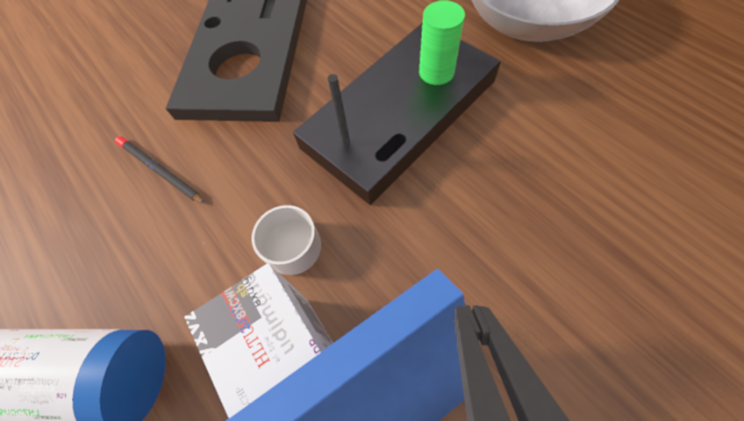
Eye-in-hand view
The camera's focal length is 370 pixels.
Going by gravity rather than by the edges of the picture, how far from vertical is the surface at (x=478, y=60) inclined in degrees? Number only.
90

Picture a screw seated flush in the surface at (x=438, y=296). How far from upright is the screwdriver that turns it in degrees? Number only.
24

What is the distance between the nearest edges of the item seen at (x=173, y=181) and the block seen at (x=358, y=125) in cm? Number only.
8.8

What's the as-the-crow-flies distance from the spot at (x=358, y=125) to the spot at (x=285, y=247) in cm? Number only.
11.1

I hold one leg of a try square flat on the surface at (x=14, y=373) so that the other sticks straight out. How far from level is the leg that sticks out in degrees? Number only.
87

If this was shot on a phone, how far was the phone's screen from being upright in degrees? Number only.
64

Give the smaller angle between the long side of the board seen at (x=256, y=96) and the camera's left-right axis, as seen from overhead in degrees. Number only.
86

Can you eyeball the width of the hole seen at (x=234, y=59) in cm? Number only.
5.0

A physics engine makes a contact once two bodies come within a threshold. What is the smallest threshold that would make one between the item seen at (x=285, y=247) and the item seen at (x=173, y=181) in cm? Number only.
6.3

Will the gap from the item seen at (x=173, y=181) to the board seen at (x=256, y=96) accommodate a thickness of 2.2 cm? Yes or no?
yes

